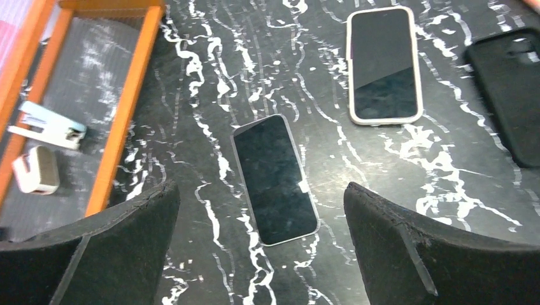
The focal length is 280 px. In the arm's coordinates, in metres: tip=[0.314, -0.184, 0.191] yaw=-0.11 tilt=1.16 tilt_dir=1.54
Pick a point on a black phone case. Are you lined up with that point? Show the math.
Black phone case: pixel (499, 55)
Where the gripper would land if lowered straight down: (290, 211)
Offset right in the image: about 0.239 m
Offset up in the image: about 0.167 m
Image right, in the arm's axes = (cos(yaw), sin(yaw)) = (cos(-0.11), sin(-0.11)) = (0.994, -0.110)
Image up, in the arm's axes = (-sin(yaw), cos(yaw)) = (0.110, 0.994)
Move = offset right * image right + offset up * image up = 0.239 * (0.994, -0.110) + 0.167 * (0.110, 0.994) = (0.256, 0.140) m
New position = tip + move = (0.314, -0.184) + (0.256, 0.140) = (0.570, -0.044) m
Distance to move = sqrt(0.256^2 + 0.140^2) = 0.292 m
Lined up (within 0.02 m)? 0.292 >= 0.02, so no
